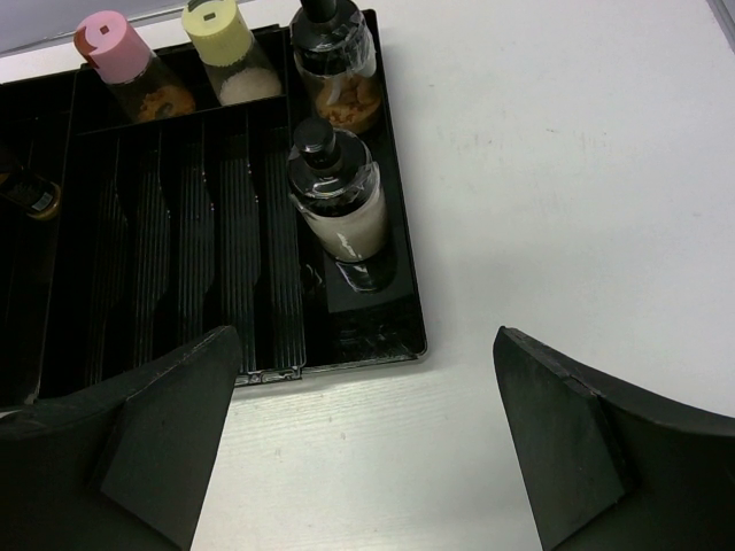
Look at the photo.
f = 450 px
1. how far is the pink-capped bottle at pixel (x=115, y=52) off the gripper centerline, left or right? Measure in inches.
Left by 8 inches.
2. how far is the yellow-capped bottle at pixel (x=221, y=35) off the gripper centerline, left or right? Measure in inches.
Left by 4 inches.
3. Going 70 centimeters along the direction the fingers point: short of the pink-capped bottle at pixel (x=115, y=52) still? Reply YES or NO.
NO.
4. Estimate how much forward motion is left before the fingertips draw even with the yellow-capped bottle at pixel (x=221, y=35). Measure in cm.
Around 29 centimeters.
